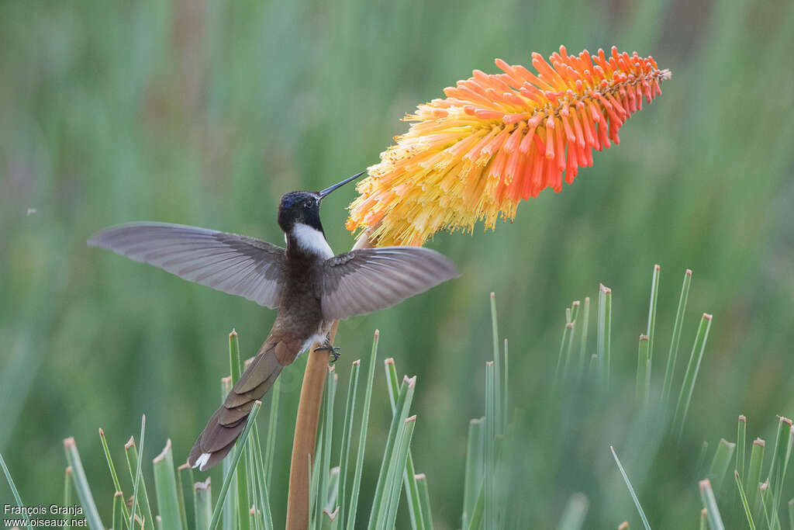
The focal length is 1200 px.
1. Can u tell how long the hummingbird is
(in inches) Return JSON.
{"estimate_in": 5.2}
